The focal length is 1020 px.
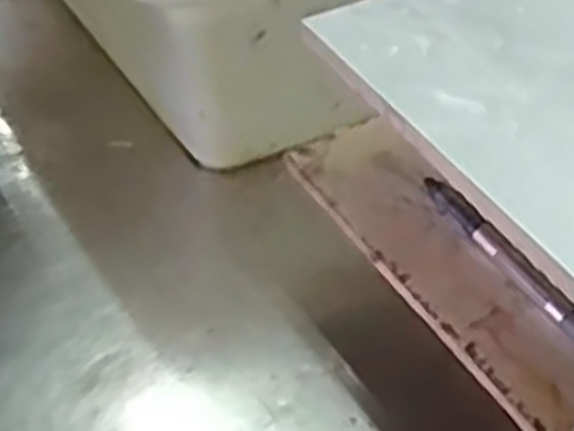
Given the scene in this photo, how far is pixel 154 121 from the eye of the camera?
2.100ft

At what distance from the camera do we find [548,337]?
394 mm

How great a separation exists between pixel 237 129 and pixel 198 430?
0.206 m

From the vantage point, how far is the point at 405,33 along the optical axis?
441 mm

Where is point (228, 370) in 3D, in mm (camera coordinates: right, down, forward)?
(-27, 71, 466)

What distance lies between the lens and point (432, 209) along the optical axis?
0.458m

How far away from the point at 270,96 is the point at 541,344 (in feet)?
0.796

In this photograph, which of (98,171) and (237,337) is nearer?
(237,337)

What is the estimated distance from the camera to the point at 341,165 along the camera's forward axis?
49.1cm

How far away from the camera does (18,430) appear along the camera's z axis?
1.441ft

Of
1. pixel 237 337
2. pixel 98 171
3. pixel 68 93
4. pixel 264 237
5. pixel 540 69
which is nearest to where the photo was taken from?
pixel 540 69

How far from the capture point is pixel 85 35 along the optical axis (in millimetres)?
731

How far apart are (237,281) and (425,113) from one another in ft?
0.577

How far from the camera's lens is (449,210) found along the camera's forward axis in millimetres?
450

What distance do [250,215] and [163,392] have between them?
0.142 metres

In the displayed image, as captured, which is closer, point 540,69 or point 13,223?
point 540,69

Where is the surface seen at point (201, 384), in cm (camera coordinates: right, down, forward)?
(-3.8, 7.6, 46.0)

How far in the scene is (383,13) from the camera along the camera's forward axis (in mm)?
451

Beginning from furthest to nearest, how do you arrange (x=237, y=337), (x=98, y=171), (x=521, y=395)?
(x=98, y=171), (x=237, y=337), (x=521, y=395)

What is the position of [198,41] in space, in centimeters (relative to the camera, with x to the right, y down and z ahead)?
(-4.6, -9.0, 52.5)

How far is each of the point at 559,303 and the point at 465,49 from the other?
0.376 ft

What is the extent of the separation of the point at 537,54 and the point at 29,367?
0.872 ft

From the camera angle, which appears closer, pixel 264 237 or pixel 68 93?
pixel 264 237
